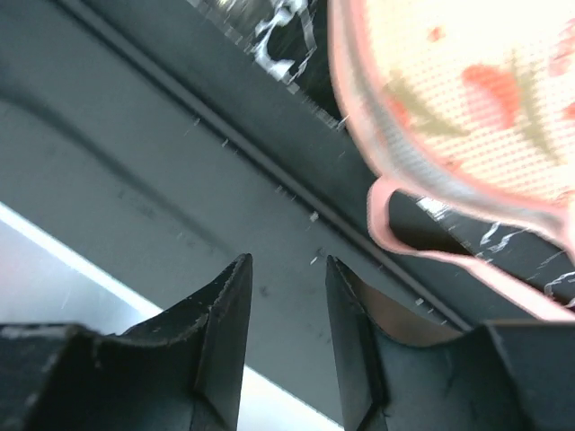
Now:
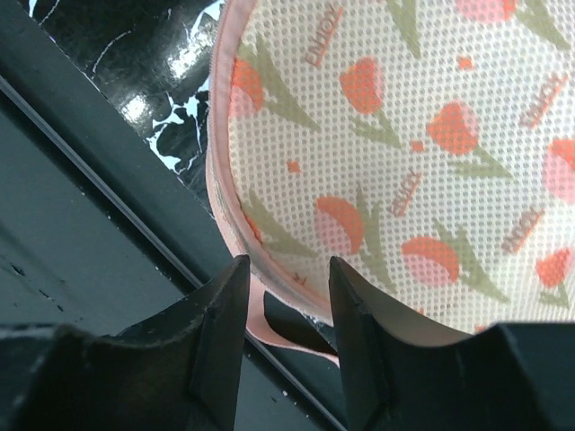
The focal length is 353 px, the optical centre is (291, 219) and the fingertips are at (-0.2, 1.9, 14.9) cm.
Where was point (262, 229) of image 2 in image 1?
[411, 110]
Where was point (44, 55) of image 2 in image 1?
out of view
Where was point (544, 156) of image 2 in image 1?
out of view
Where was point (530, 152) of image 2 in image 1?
out of view
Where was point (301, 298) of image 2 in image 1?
[453, 184]
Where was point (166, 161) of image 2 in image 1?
[277, 69]
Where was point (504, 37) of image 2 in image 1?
out of view
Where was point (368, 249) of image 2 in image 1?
[527, 118]
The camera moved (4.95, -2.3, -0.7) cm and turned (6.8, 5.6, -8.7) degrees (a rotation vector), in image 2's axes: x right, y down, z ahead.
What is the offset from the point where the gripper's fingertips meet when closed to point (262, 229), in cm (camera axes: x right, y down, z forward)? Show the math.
Match in image 1: (411, 110)
Lens distortion: small
Without the rotation = (411, 110) rotated by (-6.8, -5.6, 8.7) degrees = (382, 172)
Shift in x = 382 − 262 = 120 px
Pixels from centre = 382 − 291 = 91 px
Depth = (focal length × move right − pixels from centre × move ahead) ÷ shift = (353 × 4.95 − 91 × (-0.7)) ÷ 120 = (1747.35 − (-63.7)) ÷ 120 = 1811.05 ÷ 120 = 15.1 cm
Right of the camera = (x − centre x) × depth ÷ focal length = (262 − 291) × 15.1 ÷ 353 = -1.2 cm
Down from the camera = (y − centre y) × depth ÷ focal length = (229 − 219) × 15.1 ÷ 353 = 0.4 cm
From the fingertips = (right, down, depth) − fingertips = (-1.2, 0.4, 15.1) − (-0.2, 1.9, 14.9) = (-1.0, -1.5, 0.2) cm
Is that point where the fingertips would close? maybe
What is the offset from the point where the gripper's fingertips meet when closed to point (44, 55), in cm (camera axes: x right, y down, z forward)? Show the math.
Match in image 1: out of view, so can't triangulate
Depth ≈ 16.5 cm
Right of the camera ≈ -11.7 cm
Down from the camera ≈ -7.8 cm
From the fingertips = (right, down, depth) − fingertips = (-11.7, -7.8, 16.5) − (-0.2, 1.9, 14.9) = (-11.5, -9.7, 1.6) cm
Is that point where the fingertips would close? no
